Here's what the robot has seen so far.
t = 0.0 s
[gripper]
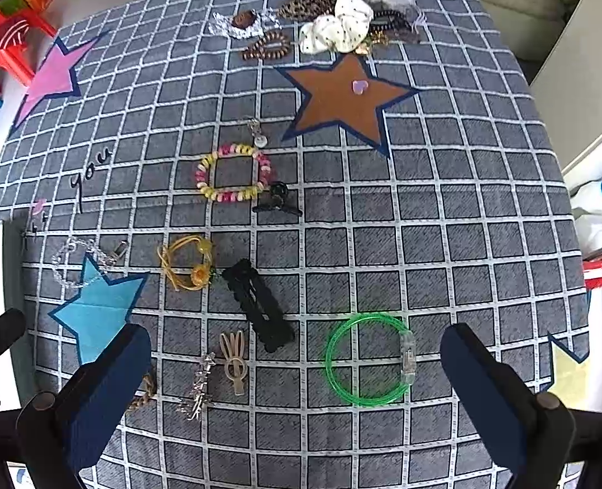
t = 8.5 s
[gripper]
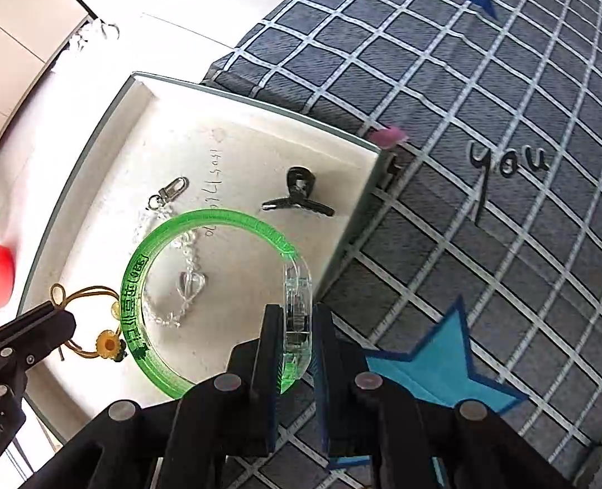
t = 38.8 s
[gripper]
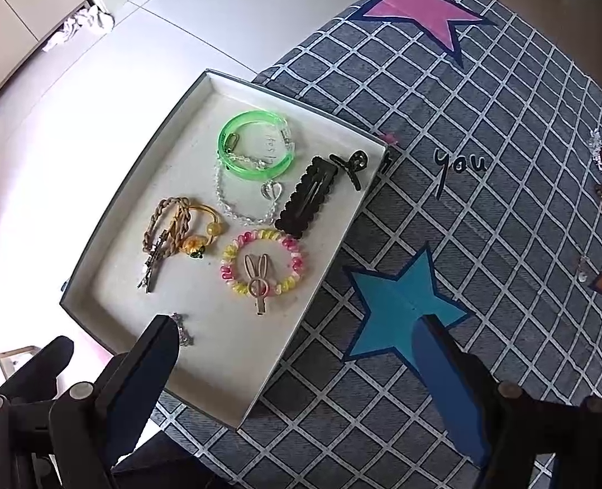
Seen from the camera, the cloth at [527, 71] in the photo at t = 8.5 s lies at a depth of 20cm.
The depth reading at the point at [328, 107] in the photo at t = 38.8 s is 34cm.
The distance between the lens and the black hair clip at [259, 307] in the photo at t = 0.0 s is 28cm.
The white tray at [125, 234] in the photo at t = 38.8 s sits 32cm from the camera.
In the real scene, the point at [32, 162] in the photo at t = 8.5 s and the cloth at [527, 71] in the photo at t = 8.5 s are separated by 150cm, point to point.
